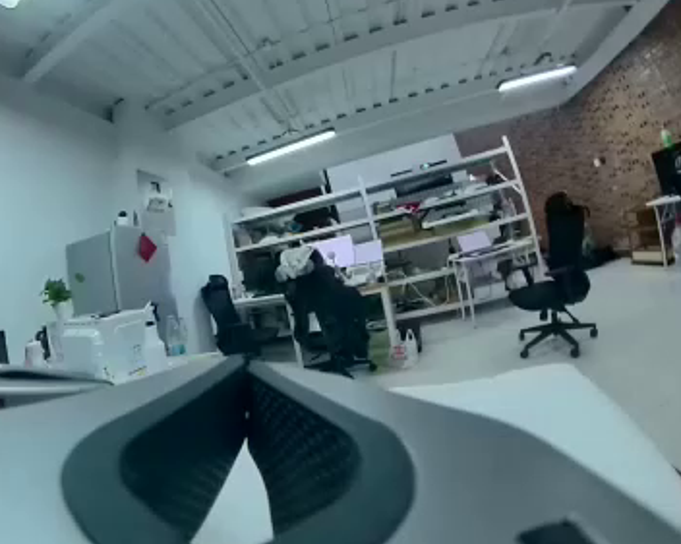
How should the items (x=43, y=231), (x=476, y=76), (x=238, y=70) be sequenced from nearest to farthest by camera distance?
1. (x=43, y=231)
2. (x=238, y=70)
3. (x=476, y=76)

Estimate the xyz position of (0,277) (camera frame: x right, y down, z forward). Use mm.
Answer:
(-1812, 137, 907)

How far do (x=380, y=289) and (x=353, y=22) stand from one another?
2305mm

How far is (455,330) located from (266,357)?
210.9 centimetres

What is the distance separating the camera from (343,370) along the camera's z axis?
2.507 metres

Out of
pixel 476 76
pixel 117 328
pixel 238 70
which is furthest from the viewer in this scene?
pixel 476 76

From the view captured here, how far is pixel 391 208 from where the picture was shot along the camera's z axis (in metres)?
3.681

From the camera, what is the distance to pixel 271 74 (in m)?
2.216

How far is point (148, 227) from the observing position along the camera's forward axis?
200.0 cm

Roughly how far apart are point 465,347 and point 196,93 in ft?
11.363

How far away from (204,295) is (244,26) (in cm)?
242.0

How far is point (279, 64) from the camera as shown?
7.181 feet

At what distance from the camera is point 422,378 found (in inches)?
92.90

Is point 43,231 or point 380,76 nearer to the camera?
point 43,231

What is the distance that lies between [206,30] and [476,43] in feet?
9.259

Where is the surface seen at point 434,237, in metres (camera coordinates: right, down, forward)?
(1.123, -0.390, 3.563)

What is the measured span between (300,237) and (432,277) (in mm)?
1672

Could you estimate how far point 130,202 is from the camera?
6.062 ft

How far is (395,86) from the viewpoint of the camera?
3.185 metres

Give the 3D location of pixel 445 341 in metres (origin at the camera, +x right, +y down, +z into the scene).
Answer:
(1.049, 0.690, 2.995)

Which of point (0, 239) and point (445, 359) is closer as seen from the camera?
point (0, 239)

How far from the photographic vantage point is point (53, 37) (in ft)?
2.737

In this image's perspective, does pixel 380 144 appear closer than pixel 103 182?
No
